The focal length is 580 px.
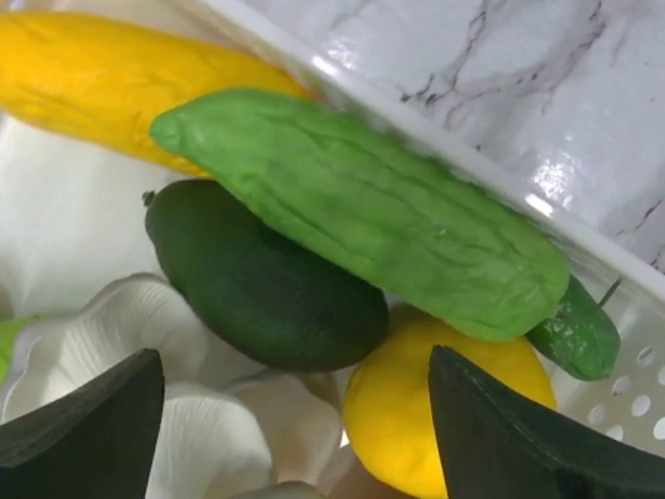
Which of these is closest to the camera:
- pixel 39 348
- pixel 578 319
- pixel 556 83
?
pixel 39 348

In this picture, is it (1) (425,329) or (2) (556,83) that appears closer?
(1) (425,329)

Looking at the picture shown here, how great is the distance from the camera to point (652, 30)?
0.222 meters

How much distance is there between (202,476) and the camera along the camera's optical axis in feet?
0.582

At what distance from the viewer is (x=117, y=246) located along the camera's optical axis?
246 mm

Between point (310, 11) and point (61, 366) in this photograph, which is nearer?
point (61, 366)

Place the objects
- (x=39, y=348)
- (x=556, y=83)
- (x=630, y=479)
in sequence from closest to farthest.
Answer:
(x=630, y=479) < (x=39, y=348) < (x=556, y=83)

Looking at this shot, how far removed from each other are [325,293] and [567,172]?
112mm

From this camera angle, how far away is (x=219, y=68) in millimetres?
192

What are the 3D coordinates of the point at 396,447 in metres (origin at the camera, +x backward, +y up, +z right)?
(-0.192, -0.067, 0.021)

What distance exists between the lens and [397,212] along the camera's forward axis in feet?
0.539

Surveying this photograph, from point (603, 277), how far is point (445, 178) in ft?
0.299

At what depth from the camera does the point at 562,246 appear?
18.9 centimetres

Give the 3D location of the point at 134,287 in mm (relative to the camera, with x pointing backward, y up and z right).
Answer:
(-193, -13, -67)

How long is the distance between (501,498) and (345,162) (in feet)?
0.324

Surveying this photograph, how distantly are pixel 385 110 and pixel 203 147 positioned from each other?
0.173 feet

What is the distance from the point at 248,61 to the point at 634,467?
0.543ft

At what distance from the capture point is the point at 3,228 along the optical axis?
247 mm

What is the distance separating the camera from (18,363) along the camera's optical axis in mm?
175

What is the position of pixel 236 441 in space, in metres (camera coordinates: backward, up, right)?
(-0.182, -0.062, -0.031)

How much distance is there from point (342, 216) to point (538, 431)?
9.1 cm

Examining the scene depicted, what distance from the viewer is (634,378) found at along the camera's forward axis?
21.2cm
